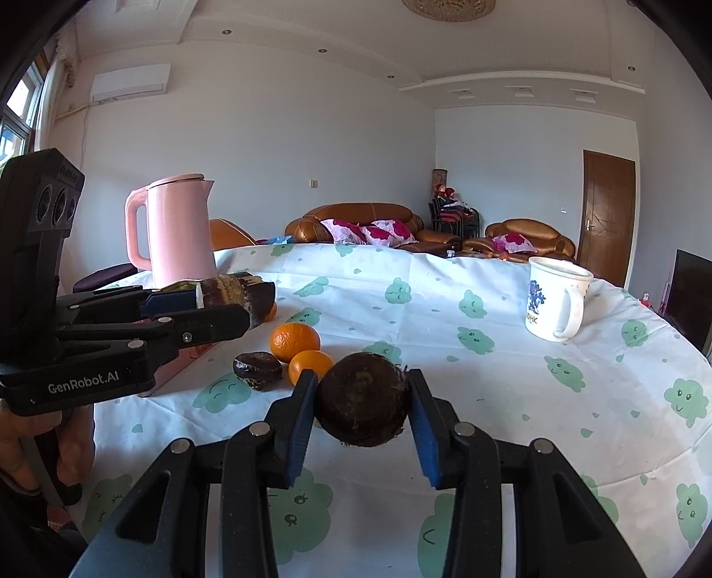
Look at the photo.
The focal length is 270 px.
How far does the spot at 212,457 lie from the point of view of this shot?
A) 6.6 cm
B) 3.6 cm
Answer: A
Is it the spot at 503,226 or the spot at 325,279 that's closer to the camera?
A) the spot at 503,226
B) the spot at 325,279
Answer: B
So how far is the spot at 348,182 from the spot at 408,271?
A) 313.7 cm
B) 491.3 cm
C) 1205.6 cm
D) 769.6 cm
Answer: A
Tell me how far it is between the spot at 334,165 and the spot at 261,491.
A) 165.6 cm
B) 344.8 cm
C) 718.0 cm
Answer: B
If you stretched a string from the spot at 503,226 straight to the spot at 212,457, how long would it be?
A) 414.2 cm
B) 222.9 cm
C) 769.8 cm
Answer: A
Find the distance between the spot at 334,165 and the camera.
A) 300.3 cm
B) 795.3 cm
C) 488.7 cm
D) 184.5 cm
Answer: A
